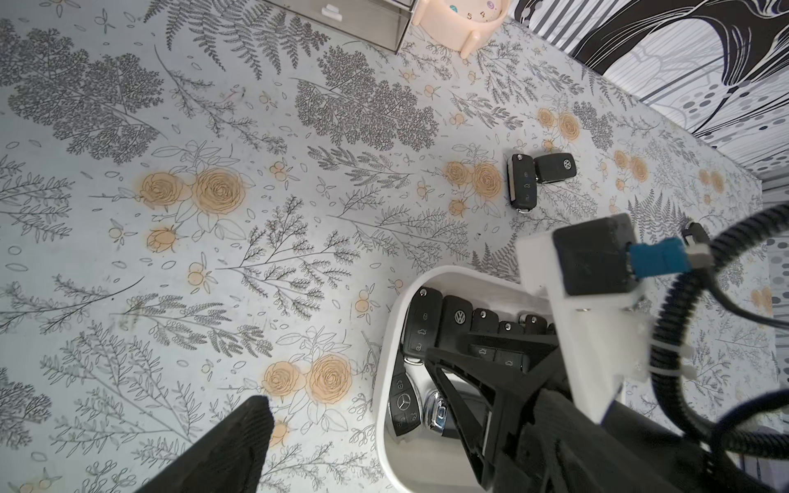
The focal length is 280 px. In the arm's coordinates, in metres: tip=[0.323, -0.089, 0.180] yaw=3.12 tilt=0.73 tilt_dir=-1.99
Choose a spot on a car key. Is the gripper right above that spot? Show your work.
Car key: pixel (420, 331)
Where the gripper would land: (337, 343)
Gap right in the image ≈ 0.074 m
Gap up in the image ≈ 0.010 m
Image right, in the arm's axes = (cos(yaw), sin(yaw)) = (cos(3.12), sin(3.12)) = (-1.000, 0.022)
Image up, in the arm's axes = (-sin(yaw), cos(yaw)) = (-0.022, -1.000)
Move = gap right × image right + gap up × image up = 0.074 × (-1.000, 0.022) + 0.010 × (-0.022, -1.000) = (-0.074, -0.008) m
Goal = tip + move = (0.323, -0.089) + (-0.074, -0.008) = (0.249, -0.097) m
Length of the move = √((-0.074)² + (-0.008)²) = 0.074 m
Lined up (within 0.02 m)? 0.074 ≥ 0.02, so no
